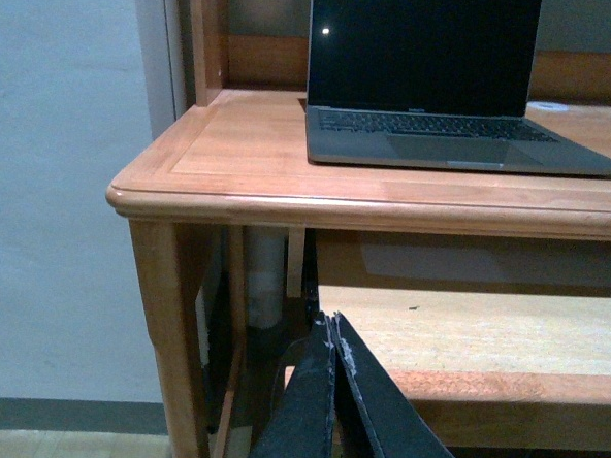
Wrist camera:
Would you say the desk leg @ 167,329 lies more than 0.2 m from where the camera is? (Y/N) Answer: Y
Estimate how far from the lens pixel 57,298 is. A rough figure will do. Answer: Depth: 0.70 m.
Measure pixel 456,135 to the desk leg @ 167,329, straight line. A rough figure will do. Answer: roughly 0.38 m
